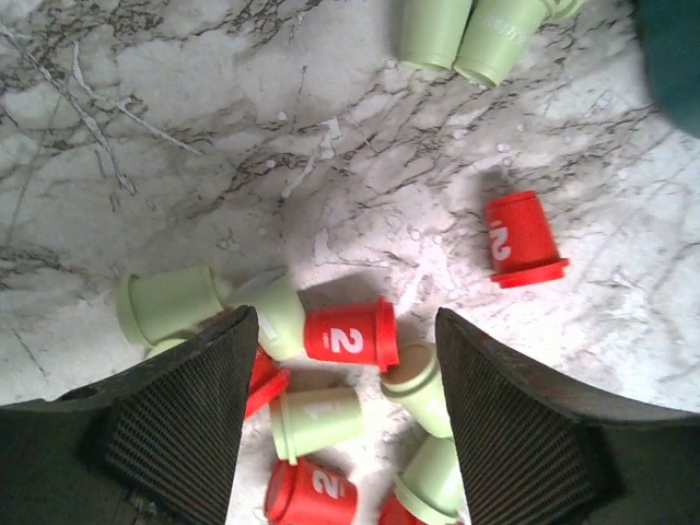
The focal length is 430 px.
**Question:** Q: distance between the point at (632, 153) and the point at (466, 152), in inches?
**Answer:** approx 3.4 in

**Question:** is the point at (547, 487) more distant from the lens than the point at (632, 153)
**Answer:** no

**Question:** What's the z-distance of the point at (692, 374) from the camera, in inches?
**Answer:** 9.3 in or so.

